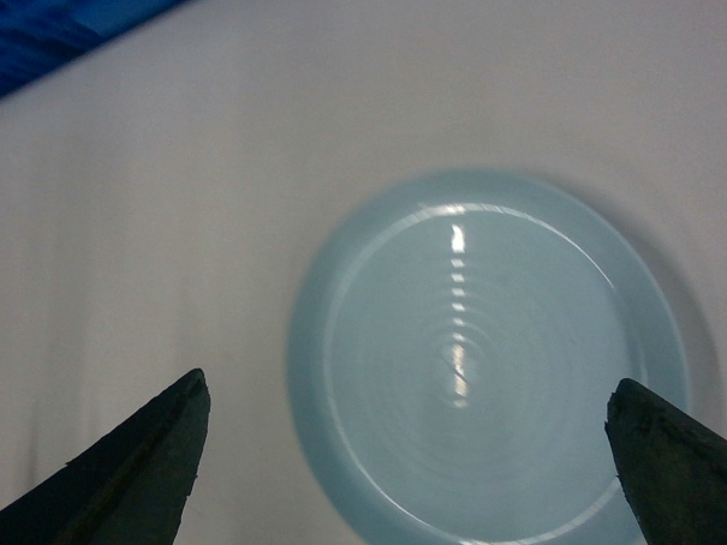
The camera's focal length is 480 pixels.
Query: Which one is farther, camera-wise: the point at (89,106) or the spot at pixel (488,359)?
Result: That's the point at (89,106).
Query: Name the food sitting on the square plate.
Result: The plate is round and empty.
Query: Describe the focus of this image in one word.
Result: Blurry
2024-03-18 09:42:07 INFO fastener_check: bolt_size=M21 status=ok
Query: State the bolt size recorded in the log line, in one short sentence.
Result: The recorded bolt size is M21.
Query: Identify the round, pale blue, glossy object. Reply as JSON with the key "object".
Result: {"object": "plate"}
